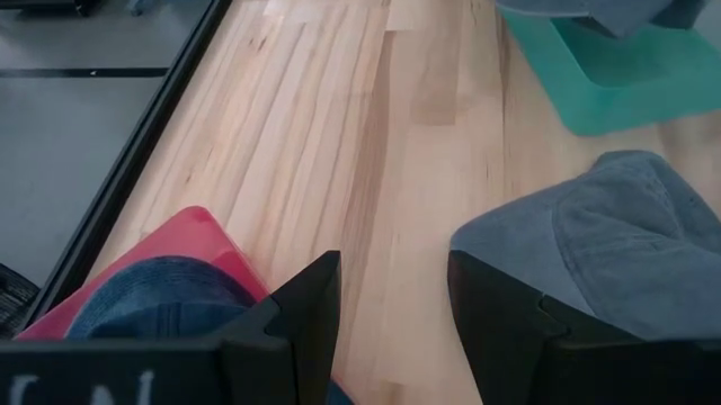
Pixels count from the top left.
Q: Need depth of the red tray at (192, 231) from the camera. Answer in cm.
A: ~28.5 centimetres
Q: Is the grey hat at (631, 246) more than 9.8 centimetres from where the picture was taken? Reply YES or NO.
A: YES
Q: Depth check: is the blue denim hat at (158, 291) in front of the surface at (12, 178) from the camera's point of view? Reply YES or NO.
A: YES
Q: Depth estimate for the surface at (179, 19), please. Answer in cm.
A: ~220.2 centimetres
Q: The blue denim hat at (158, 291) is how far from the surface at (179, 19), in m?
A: ~2.499 metres
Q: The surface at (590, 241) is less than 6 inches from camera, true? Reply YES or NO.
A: NO
